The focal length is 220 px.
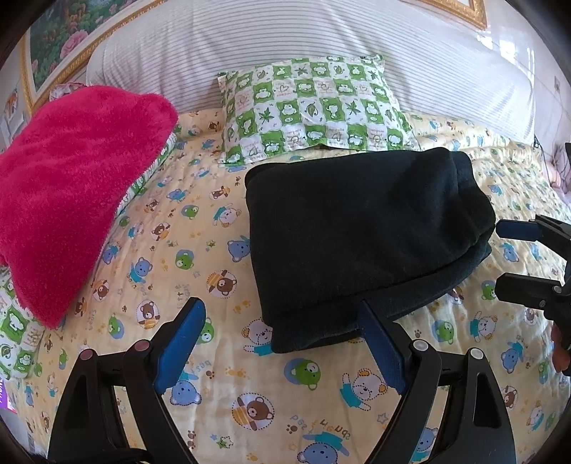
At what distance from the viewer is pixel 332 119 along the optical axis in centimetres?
30.8

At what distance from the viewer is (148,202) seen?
0.306 metres

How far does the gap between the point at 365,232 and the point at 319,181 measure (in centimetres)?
5.3

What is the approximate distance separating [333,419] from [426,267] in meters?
0.130

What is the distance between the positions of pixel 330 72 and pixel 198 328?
0.429 m

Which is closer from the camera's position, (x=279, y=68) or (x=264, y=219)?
(x=264, y=219)

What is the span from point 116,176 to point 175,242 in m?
0.134

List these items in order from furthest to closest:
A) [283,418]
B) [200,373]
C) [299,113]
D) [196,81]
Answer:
1. [196,81]
2. [299,113]
3. [200,373]
4. [283,418]

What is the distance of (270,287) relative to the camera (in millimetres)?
131

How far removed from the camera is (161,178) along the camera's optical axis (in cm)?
35.2

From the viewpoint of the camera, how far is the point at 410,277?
0.438 ft

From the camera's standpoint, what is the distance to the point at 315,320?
0.398ft

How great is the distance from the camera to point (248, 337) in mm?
166

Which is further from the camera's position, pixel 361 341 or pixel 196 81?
pixel 196 81

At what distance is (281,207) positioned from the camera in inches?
6.23

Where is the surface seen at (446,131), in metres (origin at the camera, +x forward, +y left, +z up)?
(0.345, -0.373, 0.244)

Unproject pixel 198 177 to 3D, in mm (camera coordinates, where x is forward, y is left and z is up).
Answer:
(326, 132, 101)

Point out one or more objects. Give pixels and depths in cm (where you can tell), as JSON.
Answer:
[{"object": "striped bolster", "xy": [286, 46]}, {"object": "green-and-white checked pillow", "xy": [314, 107], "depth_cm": 30.7}, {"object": "bear-print bed sheet", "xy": [221, 364], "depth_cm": 15.0}, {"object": "black pants", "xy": [360, 236], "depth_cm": 14.5}, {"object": "pink fluffy blanket", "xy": [71, 186]}]
